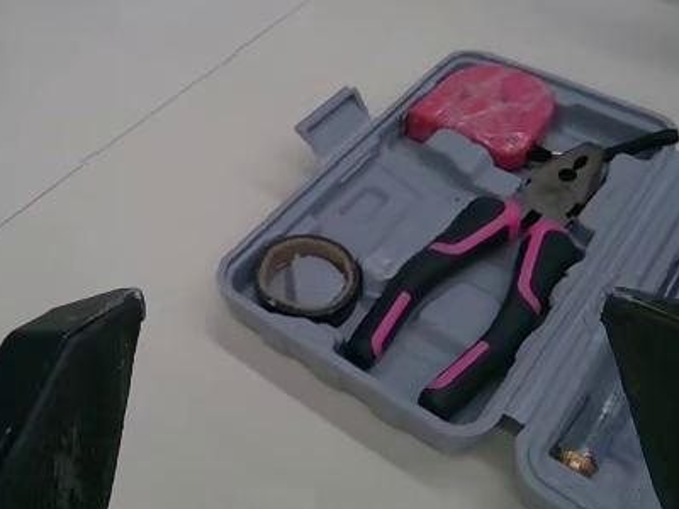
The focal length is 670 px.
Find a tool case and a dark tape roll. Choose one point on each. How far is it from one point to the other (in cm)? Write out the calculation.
Tool case: pixel (384, 192), depth ≈ 29.7 cm
Dark tape roll: pixel (289, 248), depth ≈ 27.2 cm
Difference in the image plane ≈ 4.8 cm
Depth difference = 29.7 − 27.2 = 2.5 cm
Distance = √(difference in the image plane² + depth difference²) = √(4.8² + 2.5²) = 5.4 cm
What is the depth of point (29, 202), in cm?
32.7
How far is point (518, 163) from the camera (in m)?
0.304
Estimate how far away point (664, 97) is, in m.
0.344
